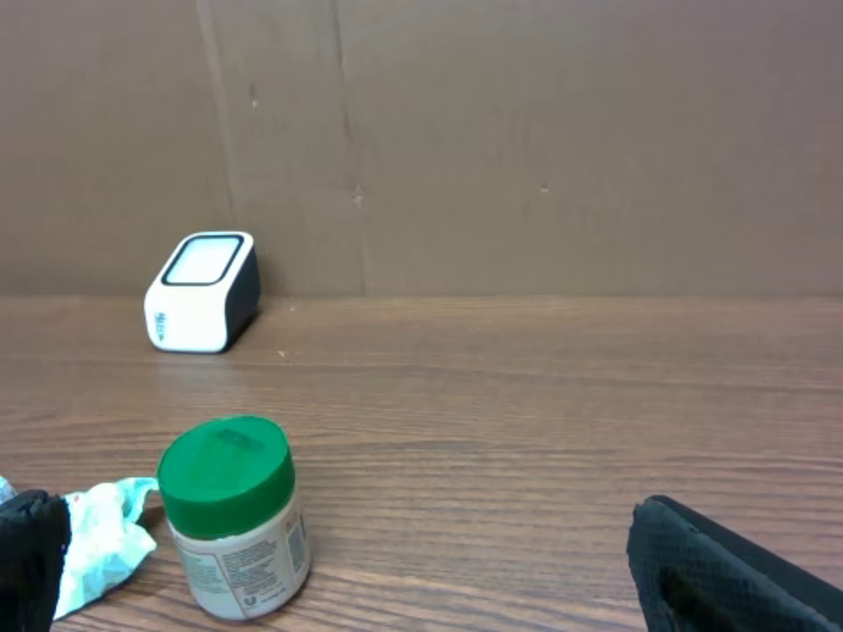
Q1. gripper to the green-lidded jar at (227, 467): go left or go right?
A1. Left!

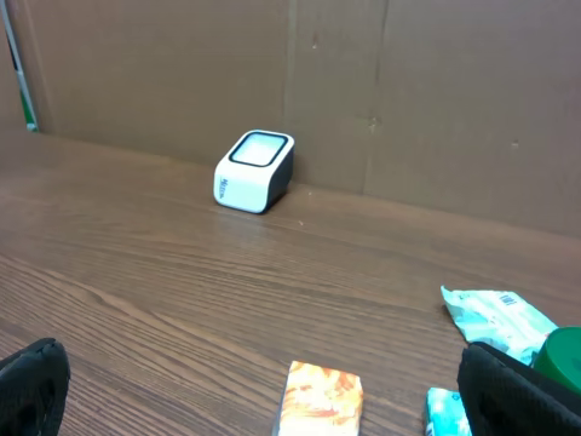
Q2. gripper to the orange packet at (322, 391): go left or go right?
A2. Right!

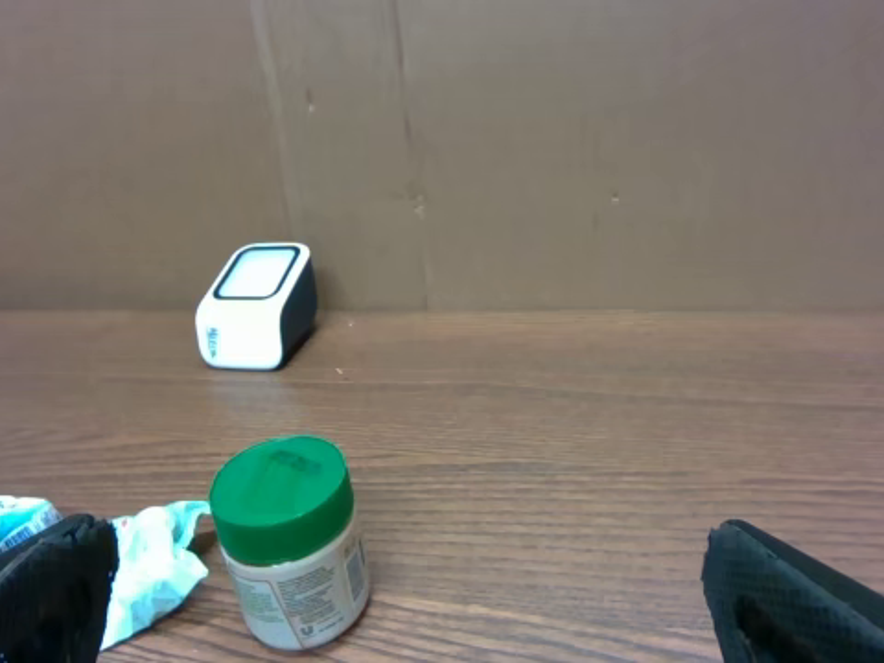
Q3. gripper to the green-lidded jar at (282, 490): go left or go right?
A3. Left!

